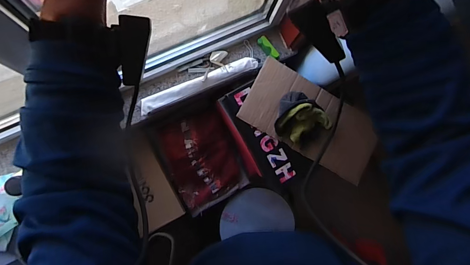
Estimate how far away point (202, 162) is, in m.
0.961
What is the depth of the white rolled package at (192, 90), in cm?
82.0
